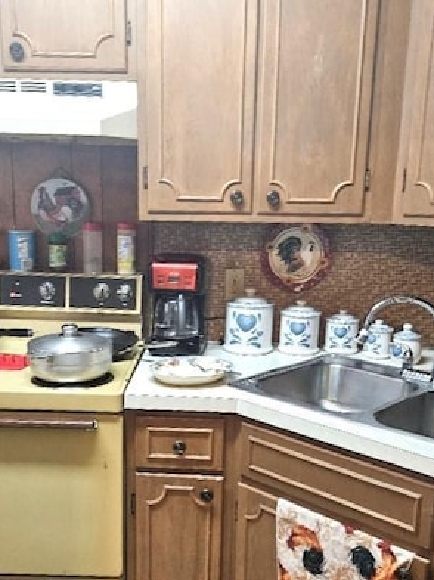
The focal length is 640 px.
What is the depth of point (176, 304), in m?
2.148
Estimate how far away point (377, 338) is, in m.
2.105
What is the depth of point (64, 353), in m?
1.750
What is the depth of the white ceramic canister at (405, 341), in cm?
203.1
